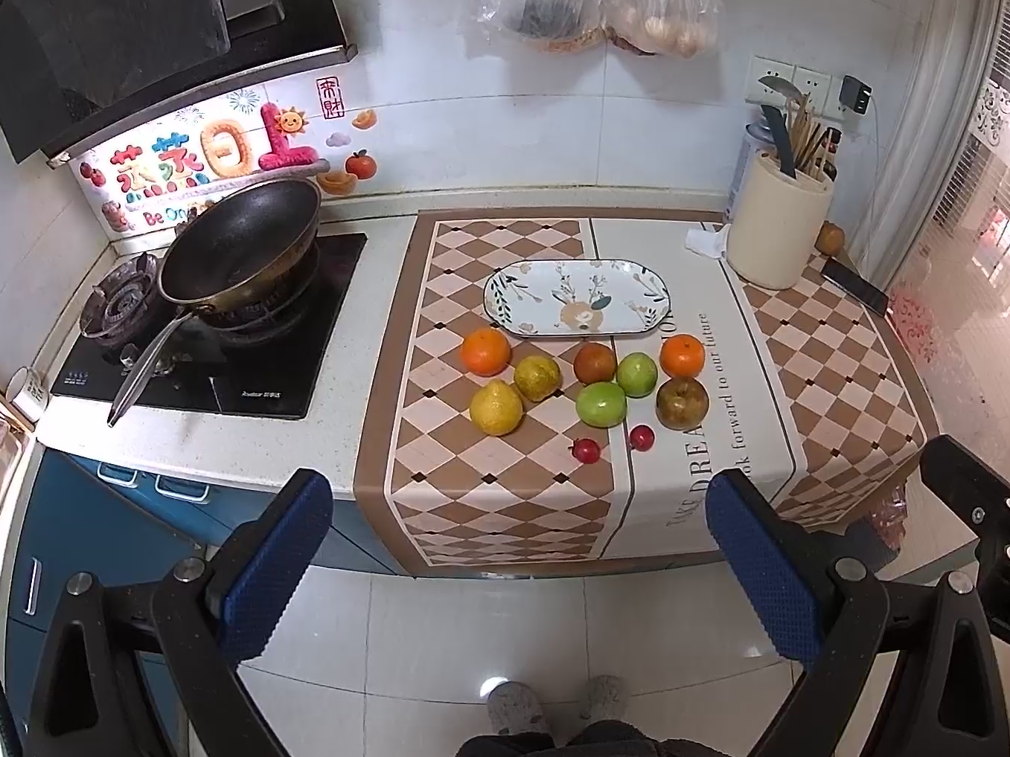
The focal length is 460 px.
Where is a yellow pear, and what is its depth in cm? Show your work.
Location: (496, 408)
Opposite edges: (476, 427), (517, 391)
Size in the image = sqrt((517 - 476)^2 + (427 - 391)^2) = 55 px
Actual size ≈ 6.4 cm
Distance from the camera = focal length * actual size / size in the image = 460 * 6.4 / 55 = 53.5 cm
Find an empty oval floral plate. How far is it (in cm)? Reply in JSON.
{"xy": [577, 299], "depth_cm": 68.5}
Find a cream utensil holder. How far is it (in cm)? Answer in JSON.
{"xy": [778, 232], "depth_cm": 62.3}
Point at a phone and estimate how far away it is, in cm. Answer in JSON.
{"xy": [854, 285], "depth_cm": 69.8}
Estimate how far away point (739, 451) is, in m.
0.52
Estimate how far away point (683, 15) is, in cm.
48.5
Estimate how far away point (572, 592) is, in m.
1.08
